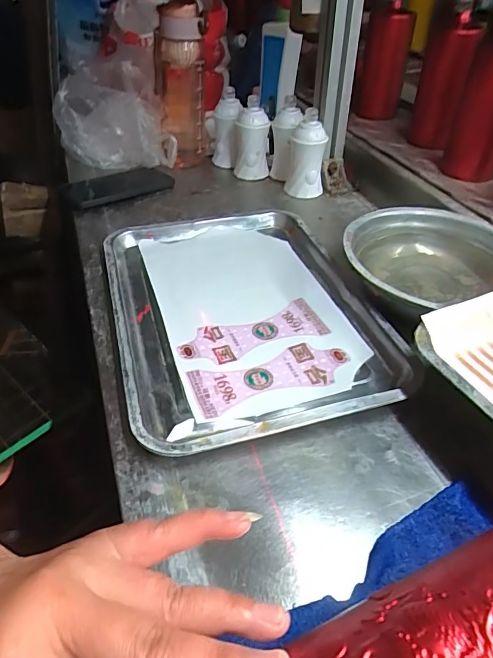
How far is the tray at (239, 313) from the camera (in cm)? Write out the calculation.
Endpoints: (125, 399), (414, 353)
Real size ≈ 30.7 cm
Size in pixels = √((414 − 125)² + (399 − 353)²) = 293 px
Focal length ≈ 450 px
Distance = focal length × real size ÷ size in pixels = 450 × 30.7 ÷ 293 = 47.2 cm
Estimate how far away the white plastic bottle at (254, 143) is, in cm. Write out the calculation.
Endpoints: (254, 94), (250, 181)
Real size ≈ 13.9 cm
Size in pixels = √((254 − 250)² + (181 − 94)²) = 87 px
Distance = focal length × real size ÷ size in pixels = 450 × 13.9 ÷ 87 = 71.9 cm
